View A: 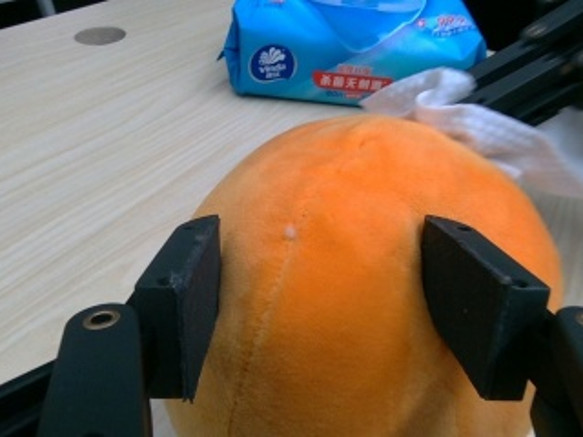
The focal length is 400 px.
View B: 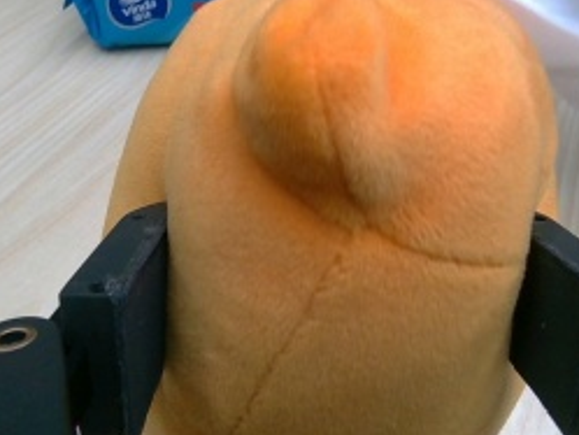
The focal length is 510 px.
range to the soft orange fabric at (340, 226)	7 centimetres.
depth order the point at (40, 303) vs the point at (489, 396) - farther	The point at (40, 303).
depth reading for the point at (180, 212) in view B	8 centimetres.
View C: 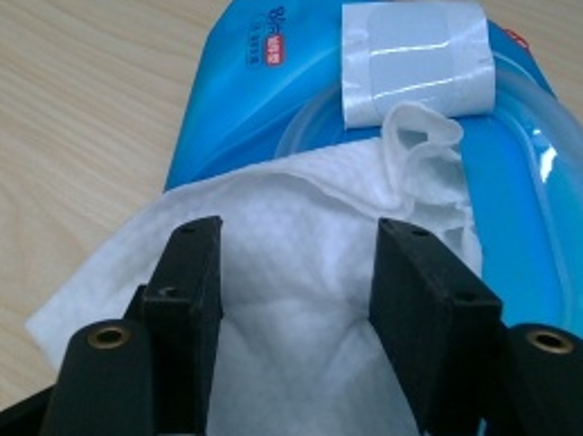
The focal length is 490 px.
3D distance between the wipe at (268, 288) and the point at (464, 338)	4 centimetres.
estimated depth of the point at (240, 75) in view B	7 centimetres.
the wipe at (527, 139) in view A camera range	14 centimetres.
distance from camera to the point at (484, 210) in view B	7 centimetres.
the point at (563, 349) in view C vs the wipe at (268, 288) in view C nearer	The point at (563, 349) in view C.
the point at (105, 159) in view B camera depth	24 centimetres.
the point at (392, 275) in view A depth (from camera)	9 centimetres.
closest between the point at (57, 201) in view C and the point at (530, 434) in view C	The point at (530, 434) in view C.
